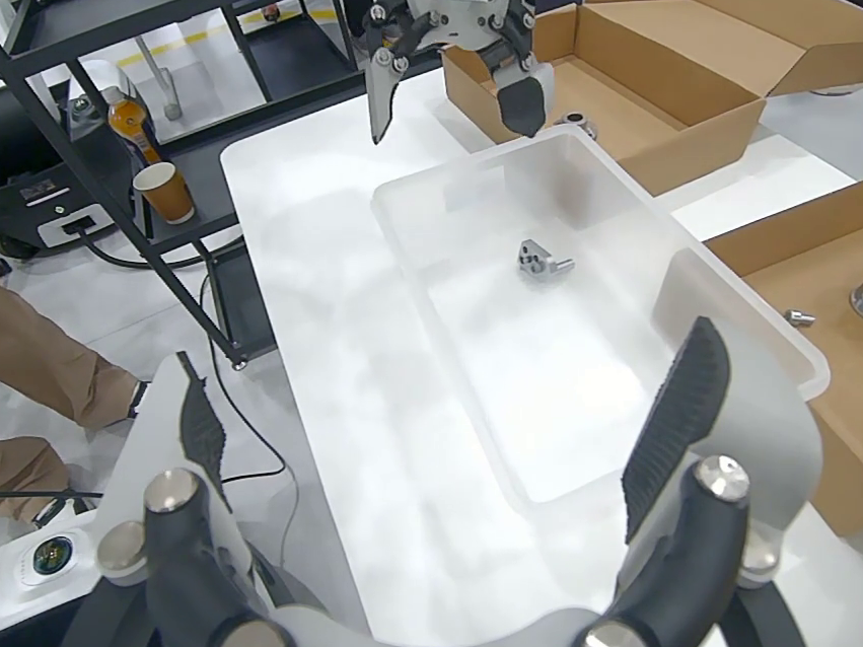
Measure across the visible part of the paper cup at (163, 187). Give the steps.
Physical span ≈ 11.5 cm
Opposite edges: (146, 168), (191, 216)
Span in the image = √((191 - 146)² + (216 - 168)²) = 66 px
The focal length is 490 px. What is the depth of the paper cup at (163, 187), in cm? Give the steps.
Distance from the camera = focal length × physical span / span in the image = 490 × 11.5 / 66 = 85.4 cm
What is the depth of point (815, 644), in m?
0.265
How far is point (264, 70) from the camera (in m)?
2.004
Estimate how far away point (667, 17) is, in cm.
67.2
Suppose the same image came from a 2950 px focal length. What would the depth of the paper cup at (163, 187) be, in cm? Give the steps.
Distance from the camera = focal length × physical span / span in the image = 2950 × 11.5 / 66 = 514.0 cm
